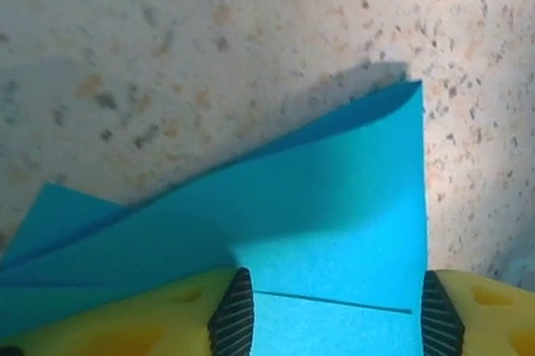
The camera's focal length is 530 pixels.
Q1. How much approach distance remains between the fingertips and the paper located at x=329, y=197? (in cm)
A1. 1.5

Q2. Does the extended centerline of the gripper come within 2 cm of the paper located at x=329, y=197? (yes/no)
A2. Yes.

